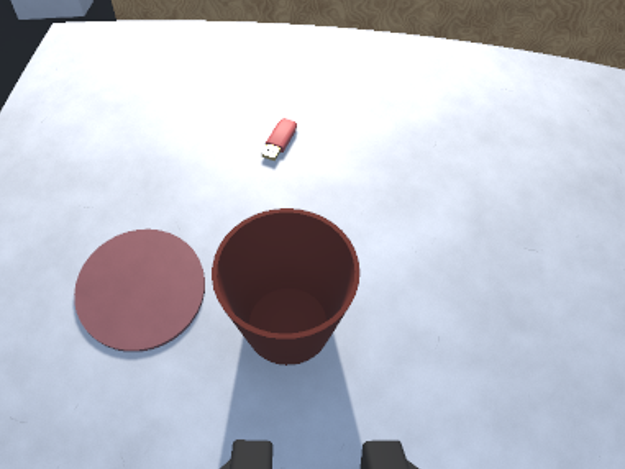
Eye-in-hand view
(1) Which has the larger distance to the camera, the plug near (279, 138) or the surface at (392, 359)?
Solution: The plug near (279, 138)
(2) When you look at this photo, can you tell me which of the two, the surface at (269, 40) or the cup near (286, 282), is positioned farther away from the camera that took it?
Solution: The surface at (269, 40)
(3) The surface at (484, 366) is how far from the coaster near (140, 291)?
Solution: 25.1 cm
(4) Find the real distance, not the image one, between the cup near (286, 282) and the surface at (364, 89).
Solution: 21.8 cm
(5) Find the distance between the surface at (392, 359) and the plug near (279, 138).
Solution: 20.6 cm
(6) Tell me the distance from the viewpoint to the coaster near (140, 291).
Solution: 39.6 cm
